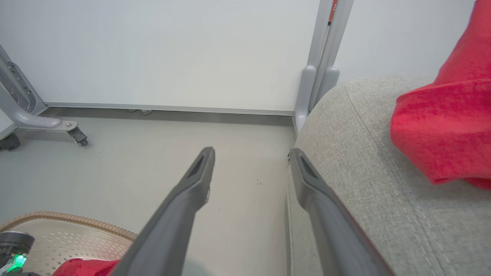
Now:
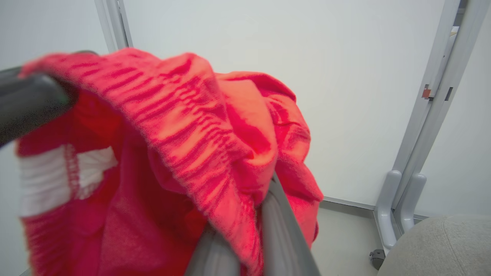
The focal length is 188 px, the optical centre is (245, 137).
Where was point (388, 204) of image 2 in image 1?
[304, 105]
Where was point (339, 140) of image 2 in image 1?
[250, 34]
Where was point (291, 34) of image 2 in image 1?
out of view
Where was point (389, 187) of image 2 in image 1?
[305, 86]
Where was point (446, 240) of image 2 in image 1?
[346, 97]
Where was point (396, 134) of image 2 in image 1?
[309, 18]
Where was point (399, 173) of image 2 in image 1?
[313, 68]
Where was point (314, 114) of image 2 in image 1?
out of view
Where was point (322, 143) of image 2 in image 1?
[231, 40]
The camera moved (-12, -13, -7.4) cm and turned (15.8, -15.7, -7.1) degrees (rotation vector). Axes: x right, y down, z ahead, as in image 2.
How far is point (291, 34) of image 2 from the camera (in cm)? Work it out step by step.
In image 1: out of view, so can't triangulate
Estimated depth ≈ 52.0 cm
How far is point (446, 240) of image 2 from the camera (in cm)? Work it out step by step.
In image 1: (346, 97)
Lens distortion: too large to triangulate
Estimated depth ≈ 27.1 cm
